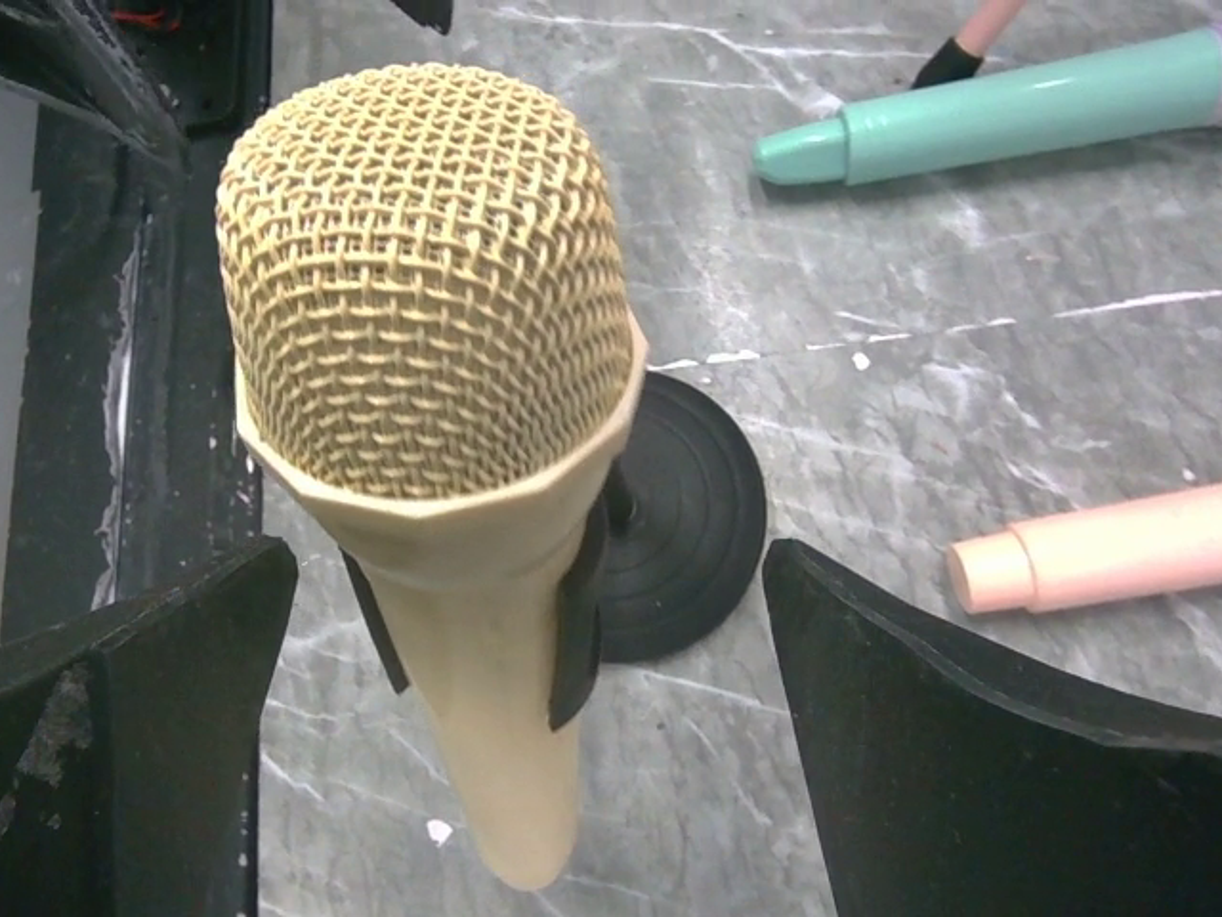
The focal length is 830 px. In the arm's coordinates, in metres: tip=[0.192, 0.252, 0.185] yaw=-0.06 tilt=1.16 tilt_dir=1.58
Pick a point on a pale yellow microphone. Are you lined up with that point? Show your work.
Pale yellow microphone: pixel (438, 365)
Spot straight below the gripper: (521, 558)
Offset right in the image ≈ 0.008 m, ignoring height (the point only appears left of the landing spot because of the viewpoint)
Offset up in the image ≈ 0.006 m
Image right, in the arm's axes = (cos(yaw), sin(yaw)) = (cos(-0.06), sin(-0.06)) = (0.998, -0.060)
Image up, in the arm's axes = (-sin(yaw), cos(yaw)) = (0.060, 0.998)
Move = offset right × image right + offset up × image up = 0.008 × (0.998, -0.060) + 0.006 × (0.060, 0.998) = (0.008, 0.006) m
Target = tip + move = (0.192, 0.252) + (0.008, 0.006) = (0.200, 0.258) m
Length of the move = √(0.008² + 0.006²) = 0.010 m
Lined up (within 0.02 m)? 0.010 < 0.02, so yes
